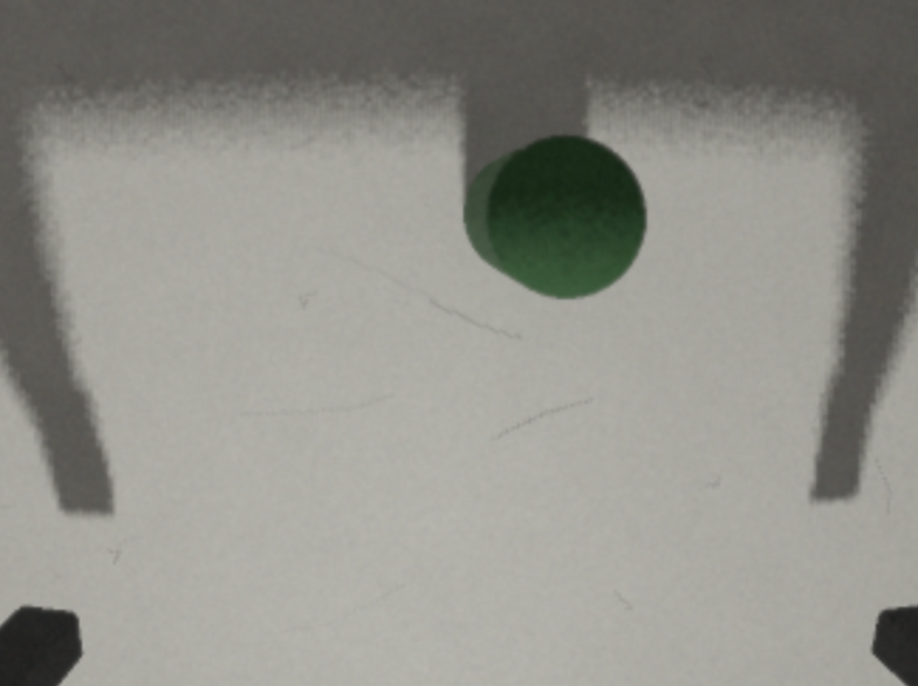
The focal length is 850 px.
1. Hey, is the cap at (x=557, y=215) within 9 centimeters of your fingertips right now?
Yep
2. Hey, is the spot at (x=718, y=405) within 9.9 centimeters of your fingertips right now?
Yep
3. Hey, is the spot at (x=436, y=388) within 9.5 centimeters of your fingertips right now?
Yep
